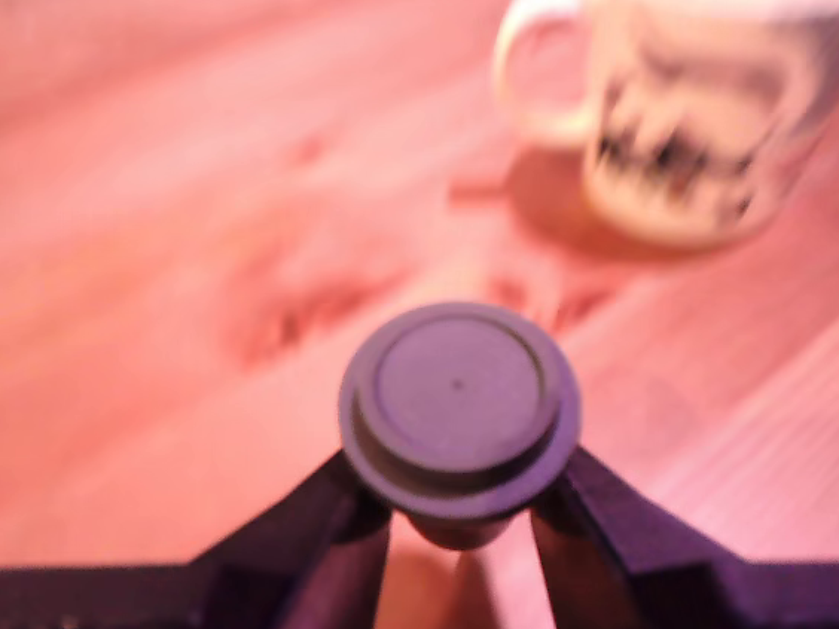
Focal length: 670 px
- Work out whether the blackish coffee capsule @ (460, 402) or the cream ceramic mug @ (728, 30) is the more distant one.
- Looks like the cream ceramic mug.
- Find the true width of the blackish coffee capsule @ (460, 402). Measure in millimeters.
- Close to 33 millimeters.
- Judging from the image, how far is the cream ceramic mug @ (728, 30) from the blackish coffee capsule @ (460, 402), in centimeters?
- The distance is about 13.4 centimeters.
